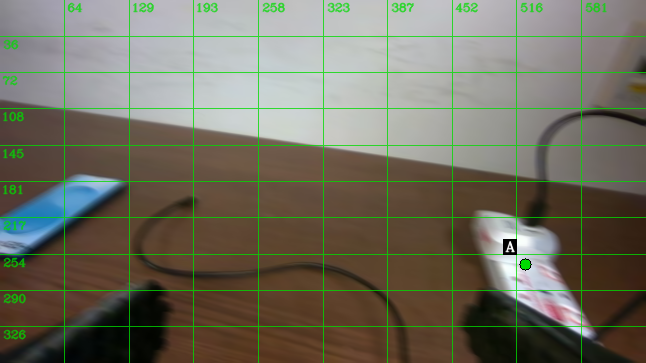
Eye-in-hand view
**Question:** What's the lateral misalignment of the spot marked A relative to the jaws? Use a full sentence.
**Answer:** The side offset from the fingertips to the spot marked A works out to 211 mm to the right.

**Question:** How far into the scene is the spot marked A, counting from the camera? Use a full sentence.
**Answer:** Seen from the camera, the spot marked A lies at a depth of 336 mm.

